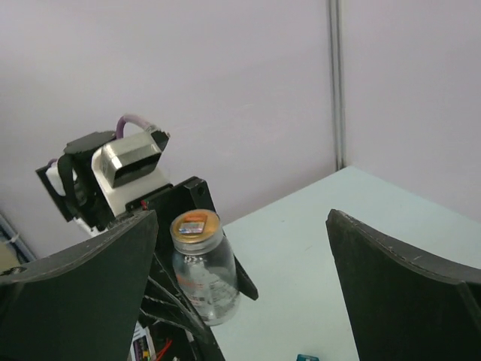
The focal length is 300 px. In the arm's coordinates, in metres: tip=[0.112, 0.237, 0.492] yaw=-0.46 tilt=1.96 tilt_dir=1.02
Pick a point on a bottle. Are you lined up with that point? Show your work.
Bottle: at (203, 274)
Where the gripper would land, going straight down: below the image
Error right in the image ≈ -0.046 m
Error up in the image ≈ 0.041 m
Image right, in the arm's axes = (cos(yaw), sin(yaw)) = (cos(-0.46), sin(-0.46)) = (0.896, -0.444)
Image up, in the arm's axes = (-sin(yaw), cos(yaw)) = (0.444, 0.896)
Move = error right × image right + error up × image up = -0.046 × (0.896, -0.444) + 0.041 × (0.444, 0.896) = (-0.023, 0.057) m
Goal = tip + move = (0.112, 0.237) + (-0.023, 0.057) = (0.089, 0.294) m
Length of the move = √((-0.023)² + 0.057²) = 0.061 m
Lined up (within 0.02 m)? 0.061 ≥ 0.02, so no
